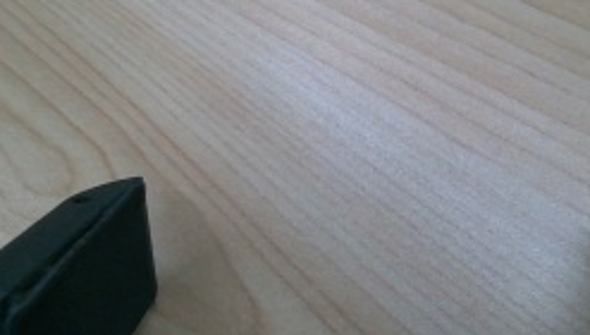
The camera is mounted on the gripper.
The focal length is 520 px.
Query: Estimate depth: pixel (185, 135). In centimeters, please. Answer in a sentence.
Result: That's 11 cm.
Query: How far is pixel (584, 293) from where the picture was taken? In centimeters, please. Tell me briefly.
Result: Estimated at 9 cm.
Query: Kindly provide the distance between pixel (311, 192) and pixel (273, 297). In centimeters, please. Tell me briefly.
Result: Estimated: 2 cm.
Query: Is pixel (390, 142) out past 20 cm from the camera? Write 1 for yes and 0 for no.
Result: 0
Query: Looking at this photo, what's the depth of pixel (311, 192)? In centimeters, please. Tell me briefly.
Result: Roughly 11 cm.
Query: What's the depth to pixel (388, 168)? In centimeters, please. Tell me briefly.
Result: About 11 cm.
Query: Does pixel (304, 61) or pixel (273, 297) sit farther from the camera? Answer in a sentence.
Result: Pixel (304, 61), it's more distant.
